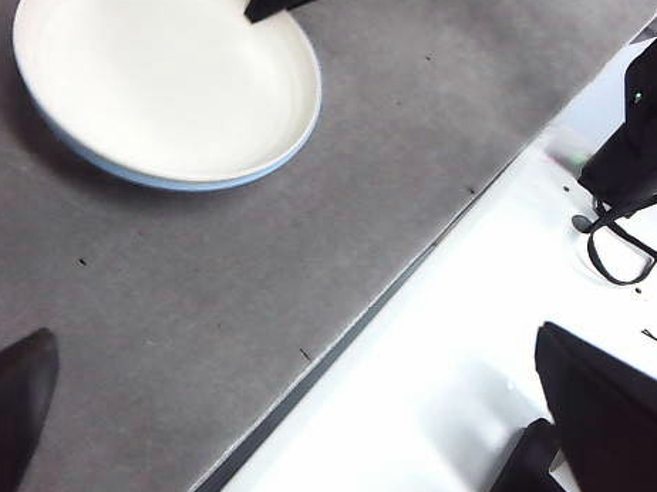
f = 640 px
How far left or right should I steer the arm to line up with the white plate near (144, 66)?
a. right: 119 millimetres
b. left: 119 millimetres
b
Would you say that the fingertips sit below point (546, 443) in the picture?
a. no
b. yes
a
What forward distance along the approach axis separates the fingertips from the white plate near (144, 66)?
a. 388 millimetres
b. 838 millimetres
a
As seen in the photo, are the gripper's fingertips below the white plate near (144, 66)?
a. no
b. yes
b
